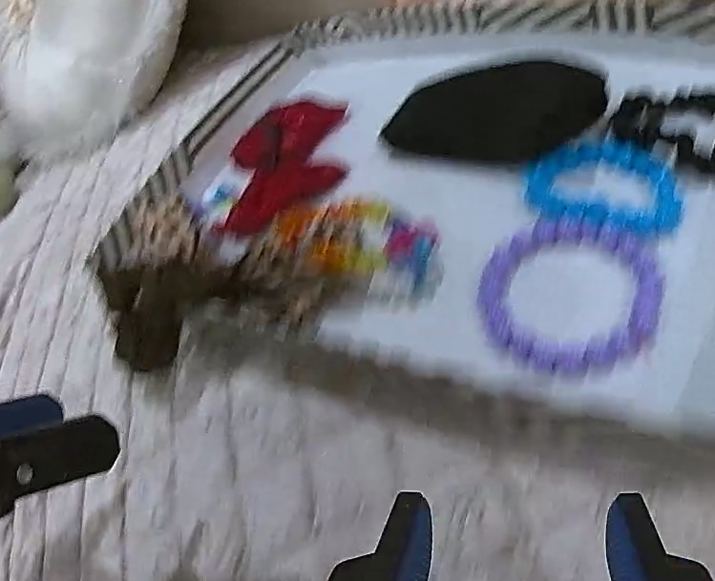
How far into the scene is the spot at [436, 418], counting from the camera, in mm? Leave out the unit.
197
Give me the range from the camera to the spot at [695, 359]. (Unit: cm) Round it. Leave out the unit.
17
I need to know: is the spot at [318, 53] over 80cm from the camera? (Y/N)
N
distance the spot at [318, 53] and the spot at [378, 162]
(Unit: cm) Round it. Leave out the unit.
15
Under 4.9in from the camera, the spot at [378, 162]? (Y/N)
N
